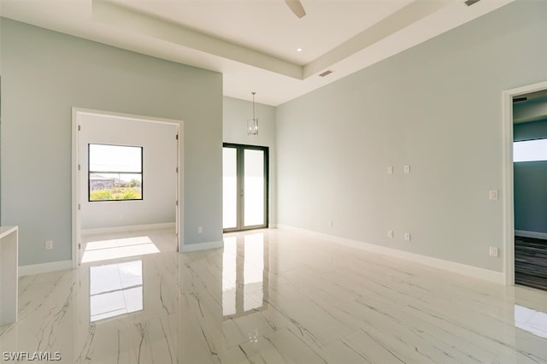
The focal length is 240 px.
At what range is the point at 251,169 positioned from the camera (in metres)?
6.99

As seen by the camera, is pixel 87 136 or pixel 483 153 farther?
pixel 87 136

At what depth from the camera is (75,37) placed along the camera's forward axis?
3.76 meters

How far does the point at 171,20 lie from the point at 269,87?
254 centimetres

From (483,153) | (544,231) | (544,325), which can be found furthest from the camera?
(544,231)

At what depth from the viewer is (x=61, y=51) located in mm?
3672

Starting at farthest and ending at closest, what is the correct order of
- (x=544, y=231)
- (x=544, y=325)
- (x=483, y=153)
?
(x=544, y=231) > (x=483, y=153) > (x=544, y=325)

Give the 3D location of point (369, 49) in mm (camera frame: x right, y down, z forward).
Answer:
(1601, -2199, 4070)

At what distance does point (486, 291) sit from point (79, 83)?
629cm

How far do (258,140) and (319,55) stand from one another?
2.87m

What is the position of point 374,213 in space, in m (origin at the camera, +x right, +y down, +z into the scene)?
(1.93, 0.60, 4.67)

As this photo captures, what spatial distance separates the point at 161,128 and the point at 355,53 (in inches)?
226

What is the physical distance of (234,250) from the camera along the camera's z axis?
4.77m

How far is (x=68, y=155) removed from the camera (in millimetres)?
3748

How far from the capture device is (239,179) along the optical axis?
6.73 metres

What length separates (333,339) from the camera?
6.60 feet

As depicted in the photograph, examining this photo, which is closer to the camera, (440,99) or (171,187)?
(440,99)

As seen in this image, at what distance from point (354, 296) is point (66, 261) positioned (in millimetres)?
4154

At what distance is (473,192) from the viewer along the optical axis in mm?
3432

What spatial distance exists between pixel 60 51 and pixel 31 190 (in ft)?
6.87

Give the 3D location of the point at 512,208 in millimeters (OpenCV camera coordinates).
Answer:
(3039, 332, 3109)

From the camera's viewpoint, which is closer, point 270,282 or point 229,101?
point 270,282

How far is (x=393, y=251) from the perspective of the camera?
171 inches
